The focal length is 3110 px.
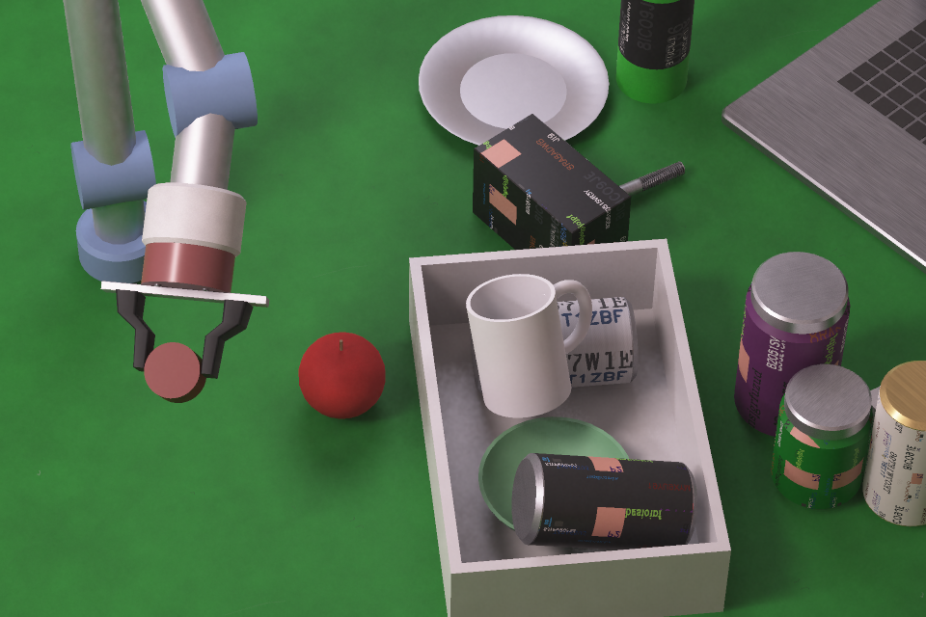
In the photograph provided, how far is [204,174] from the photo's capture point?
2.172 metres

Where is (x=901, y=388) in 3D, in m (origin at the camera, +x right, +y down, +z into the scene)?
(0.317, 0.057, 2.248)

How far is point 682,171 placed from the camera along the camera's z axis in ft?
8.330

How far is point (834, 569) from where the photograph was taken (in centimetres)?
229.2

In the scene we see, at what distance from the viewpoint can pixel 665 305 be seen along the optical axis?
2.381m

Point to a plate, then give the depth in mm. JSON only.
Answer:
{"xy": [512, 78], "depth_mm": 2617}

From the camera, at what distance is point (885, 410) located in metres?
2.239

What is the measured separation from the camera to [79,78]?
234.8 centimetres

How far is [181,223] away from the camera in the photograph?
2.152 metres

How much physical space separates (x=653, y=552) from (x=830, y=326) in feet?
0.727

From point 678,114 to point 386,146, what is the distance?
246 mm

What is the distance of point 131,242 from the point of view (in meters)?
2.449

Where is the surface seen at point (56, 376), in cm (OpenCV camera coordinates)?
(-31.4, 5.3, 240.4)

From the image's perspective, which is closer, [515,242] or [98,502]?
[98,502]

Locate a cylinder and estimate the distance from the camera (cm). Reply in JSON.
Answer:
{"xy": [175, 372], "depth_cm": 215.8}

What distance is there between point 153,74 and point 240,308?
1.681 feet

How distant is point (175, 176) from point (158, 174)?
370mm

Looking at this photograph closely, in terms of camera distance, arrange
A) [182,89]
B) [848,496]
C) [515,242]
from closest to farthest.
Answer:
[182,89] < [848,496] < [515,242]
